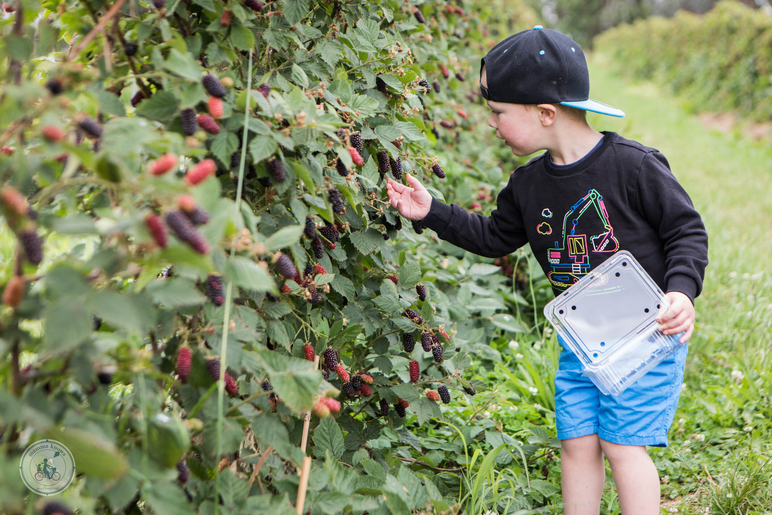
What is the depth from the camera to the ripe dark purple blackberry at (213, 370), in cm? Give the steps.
Opposite edges: (215, 357), (215, 381)
Actual size parallel to the image plane ~ 3.3 cm
Size in the image = 381 - 357 = 24 px
Focal length ~ 2080 px
Depth = focal length * actual size / size in the image = 2080 * 3.3 / 24 = 286.0 cm
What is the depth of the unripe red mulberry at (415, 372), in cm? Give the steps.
Opposite edges: (413, 360), (415, 382)
Actual size parallel to the image plane ~ 3.5 cm
Size in the image = sqrt((415 - 413)**2 + (382 - 360)**2) = 22 px
Depth = focal length * actual size / size in the image = 2080 * 3.5 / 22 = 330.9 cm
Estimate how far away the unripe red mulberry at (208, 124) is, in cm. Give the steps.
Opposite edges: (198, 115), (219, 132)
Actual size parallel to the image plane ~ 3.8 cm
Size in the image = sqrt((219 - 198)**2 + (132 - 115)**2) = 27 px
Depth = focal length * actual size / size in the image = 2080 * 3.8 / 27 = 292.7 cm
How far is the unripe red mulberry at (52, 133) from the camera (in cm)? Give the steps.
Opposite edges: (41, 133), (64, 133)
Actual size parallel to the image plane ~ 2.5 cm
Size in the image = 64 - 41 = 23 px
Depth = focal length * actual size / size in the image = 2080 * 2.5 / 23 = 226.1 cm
